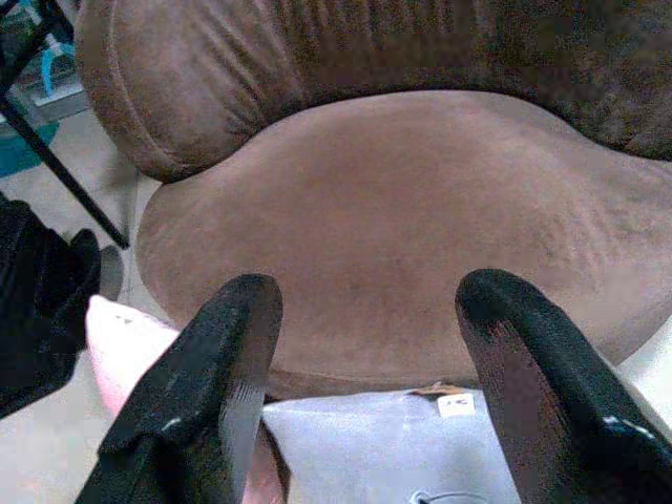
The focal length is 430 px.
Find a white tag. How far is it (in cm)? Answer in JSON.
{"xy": [456, 404], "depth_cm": 39.7}
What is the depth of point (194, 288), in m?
0.54
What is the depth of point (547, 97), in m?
0.63
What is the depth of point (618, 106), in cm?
52.2
